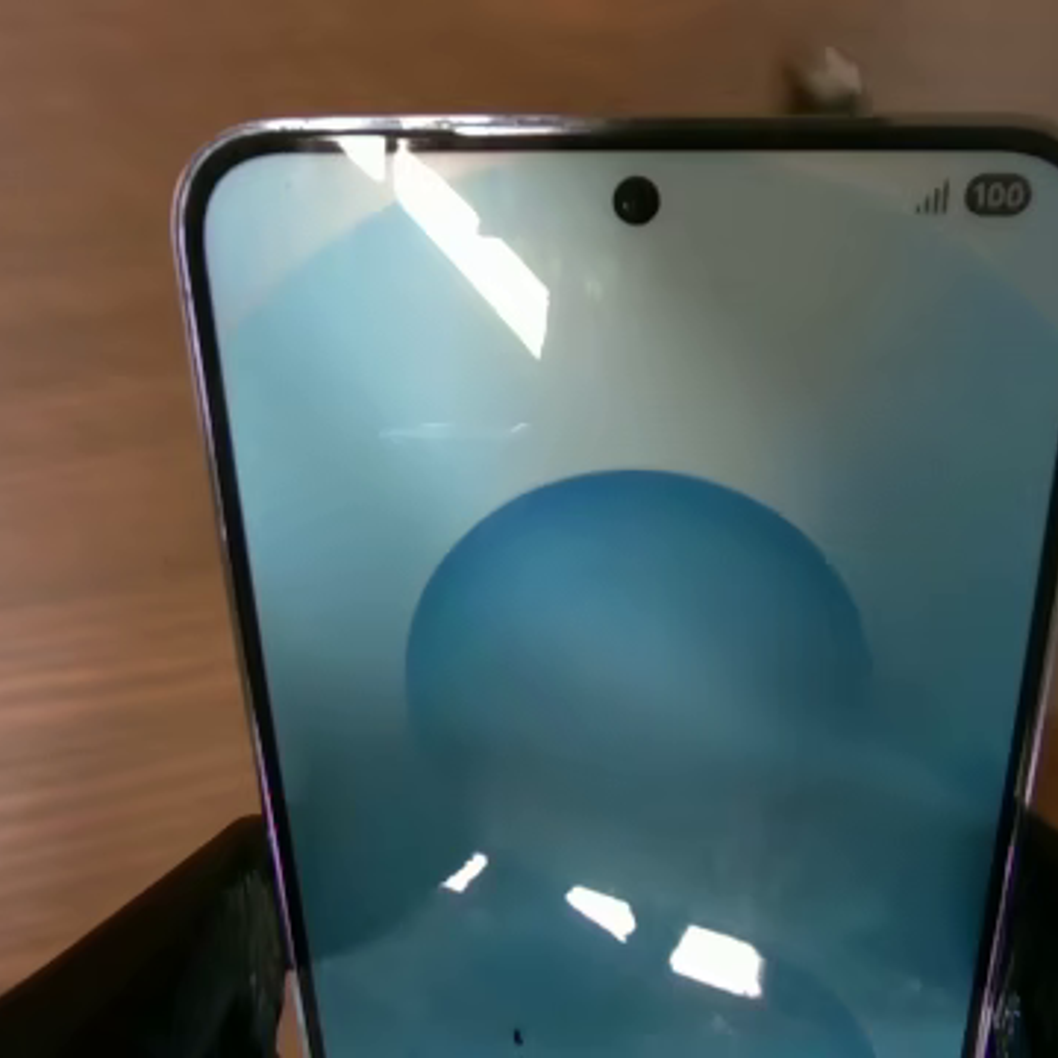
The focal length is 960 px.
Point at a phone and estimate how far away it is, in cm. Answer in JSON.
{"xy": [648, 371], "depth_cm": 7.3}
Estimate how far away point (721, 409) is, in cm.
7.4
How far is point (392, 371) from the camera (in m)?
0.073
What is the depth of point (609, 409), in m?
0.074
